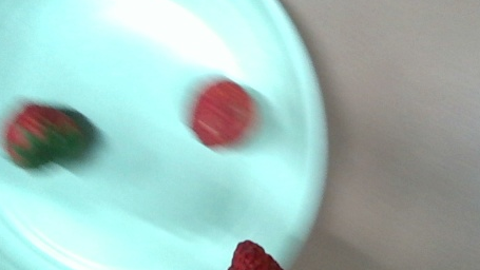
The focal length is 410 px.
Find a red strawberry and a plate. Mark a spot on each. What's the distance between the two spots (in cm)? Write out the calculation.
Red strawberry: at (225, 110), depth ≈ 17.1 cm
Plate: at (102, 13), depth ≈ 18.7 cm
Offset in the image plane ≈ 7.5 cm
Depth offset = 18.7 - 17.1 = 1.6 cm
Total distance = sqrt(offset in the image plane^2 + depth offset^2) = sqrt(7.5^2 + 1.6^2) = 7.7 cm
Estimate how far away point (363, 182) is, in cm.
20.0
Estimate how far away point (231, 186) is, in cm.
20.1
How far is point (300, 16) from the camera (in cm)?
18.3
